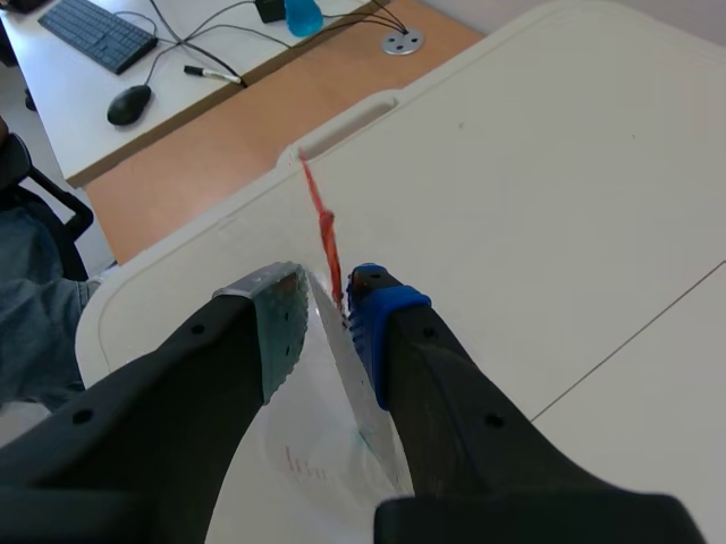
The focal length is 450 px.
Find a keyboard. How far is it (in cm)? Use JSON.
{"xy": [107, 39], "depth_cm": 96.1}
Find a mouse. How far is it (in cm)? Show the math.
Location: (127, 107)
Edge pixels: (115, 96), (142, 111)
Size in the image = sqrt((142 - 115)^2 + (111 - 96)^2) = 31 px
Physical size ≈ 5.7 cm
Depth = focal length * physical size / size in the image = 450 * 5.7 / 31 = 82.7 cm
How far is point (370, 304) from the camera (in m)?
0.10
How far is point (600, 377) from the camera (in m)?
0.25
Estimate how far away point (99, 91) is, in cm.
88.8
